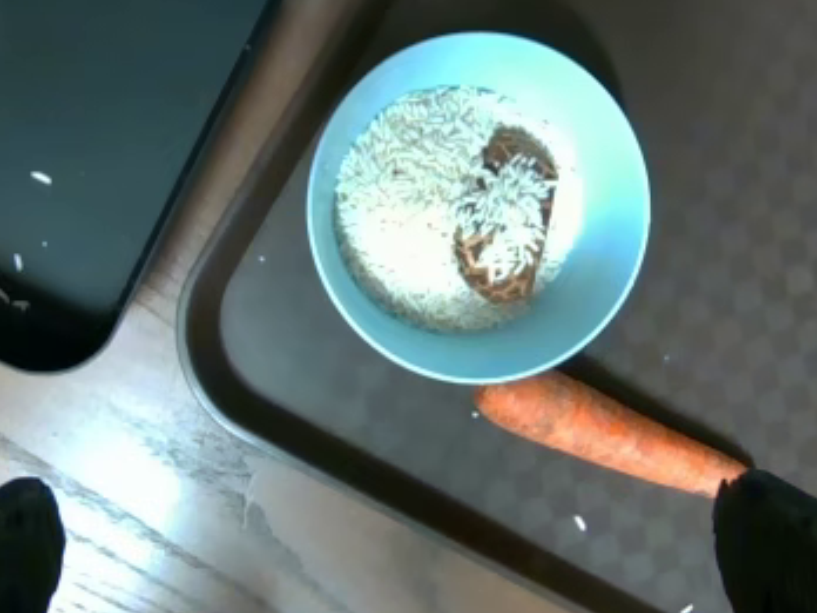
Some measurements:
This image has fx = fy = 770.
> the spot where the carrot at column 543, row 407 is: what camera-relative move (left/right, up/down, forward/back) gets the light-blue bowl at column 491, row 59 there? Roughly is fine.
right: 0.02 metres, then down: 0.13 metres, then forward: 0.01 metres
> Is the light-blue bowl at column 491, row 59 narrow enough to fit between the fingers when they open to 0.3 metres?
yes
